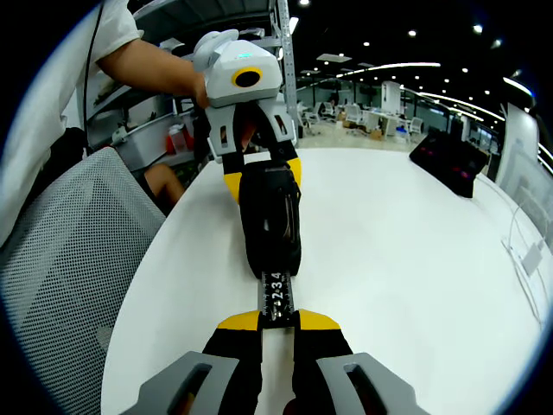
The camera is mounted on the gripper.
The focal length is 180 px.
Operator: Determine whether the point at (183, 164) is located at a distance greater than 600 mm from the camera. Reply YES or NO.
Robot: YES
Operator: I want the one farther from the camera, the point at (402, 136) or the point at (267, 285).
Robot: the point at (402, 136)
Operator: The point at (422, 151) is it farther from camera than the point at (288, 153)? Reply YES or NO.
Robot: YES
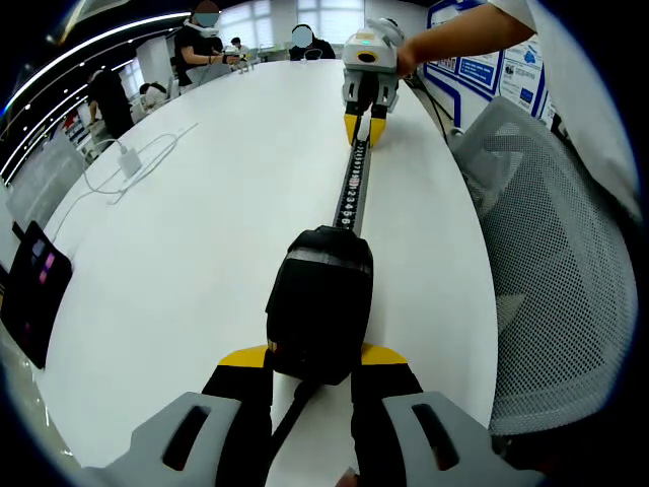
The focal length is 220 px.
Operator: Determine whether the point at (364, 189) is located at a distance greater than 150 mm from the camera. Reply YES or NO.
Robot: YES
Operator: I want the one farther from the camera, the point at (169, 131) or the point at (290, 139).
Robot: the point at (169, 131)
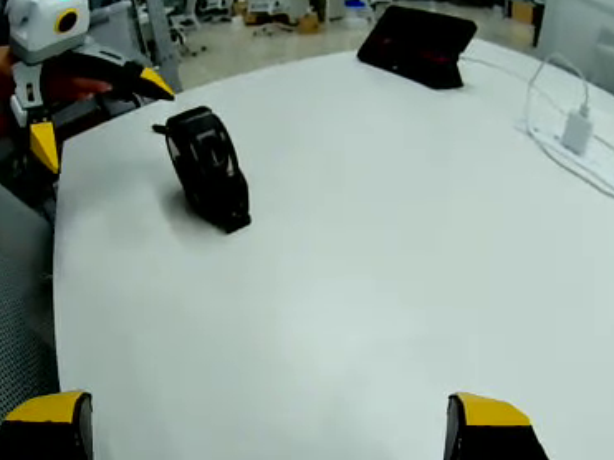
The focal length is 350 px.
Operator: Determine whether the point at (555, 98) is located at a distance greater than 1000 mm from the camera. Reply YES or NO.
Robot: NO
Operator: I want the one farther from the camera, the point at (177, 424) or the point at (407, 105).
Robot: the point at (407, 105)
